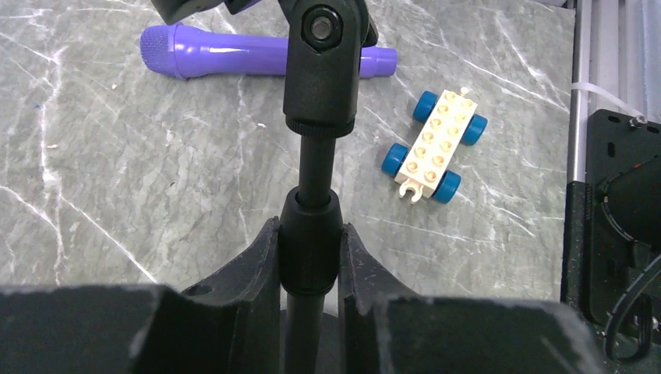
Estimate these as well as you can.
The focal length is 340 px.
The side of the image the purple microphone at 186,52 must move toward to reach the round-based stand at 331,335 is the right.
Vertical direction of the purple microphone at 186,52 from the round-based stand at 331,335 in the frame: up
